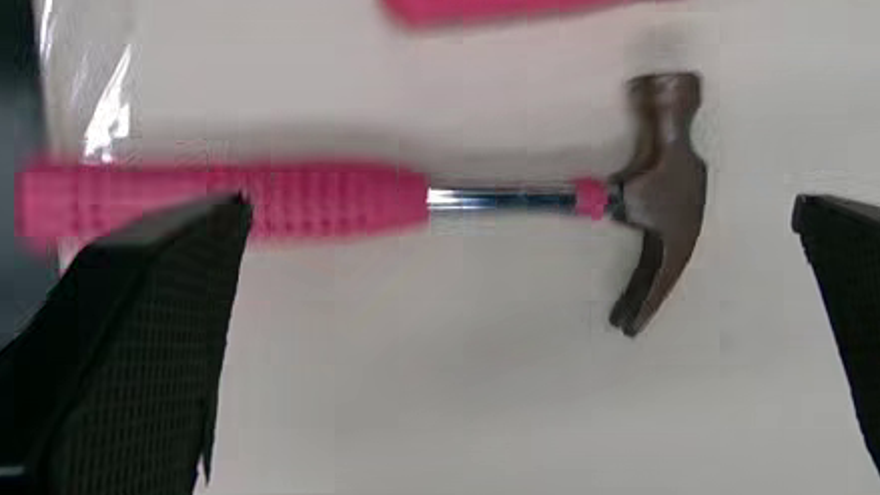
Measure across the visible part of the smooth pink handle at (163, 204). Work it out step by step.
Actual size: about 10.3 cm
Edge pixels: (17, 204), (425, 204)
Size in pixels = 425 - 17 = 408 px
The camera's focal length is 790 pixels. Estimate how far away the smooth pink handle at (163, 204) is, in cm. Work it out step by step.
Distance = focal length * actual size / size in pixels = 790 * 10.3 / 408 = 19.9 cm
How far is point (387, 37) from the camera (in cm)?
21.6
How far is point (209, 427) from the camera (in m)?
0.089
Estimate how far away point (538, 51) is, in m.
0.222
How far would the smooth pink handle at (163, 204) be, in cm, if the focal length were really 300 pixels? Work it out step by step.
Distance = focal length * actual size / size in pixels = 300 * 10.3 / 408 = 7.6 cm
